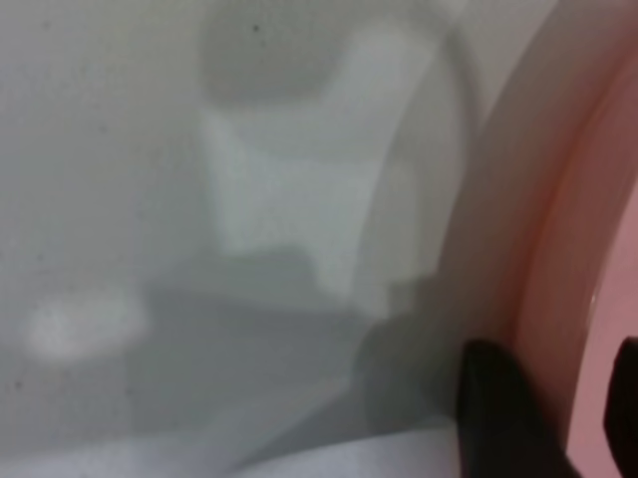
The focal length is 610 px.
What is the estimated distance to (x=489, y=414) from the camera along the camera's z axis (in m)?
0.10

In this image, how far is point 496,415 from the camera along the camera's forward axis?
0.10 metres

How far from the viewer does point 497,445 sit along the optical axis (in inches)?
3.60

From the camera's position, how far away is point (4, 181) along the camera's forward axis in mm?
84

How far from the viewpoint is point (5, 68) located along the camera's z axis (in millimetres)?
81

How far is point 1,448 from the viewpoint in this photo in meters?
0.09
